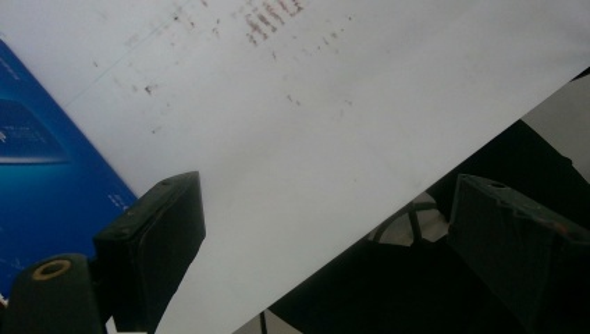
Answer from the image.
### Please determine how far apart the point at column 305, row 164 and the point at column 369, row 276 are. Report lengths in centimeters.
Approximately 19.8 centimeters.

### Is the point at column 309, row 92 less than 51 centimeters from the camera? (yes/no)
yes

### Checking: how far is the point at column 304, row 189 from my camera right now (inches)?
Its depth is about 12.5 inches.

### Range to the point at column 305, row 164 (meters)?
Estimated at 0.316 meters.

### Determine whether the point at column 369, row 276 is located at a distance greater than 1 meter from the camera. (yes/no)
no

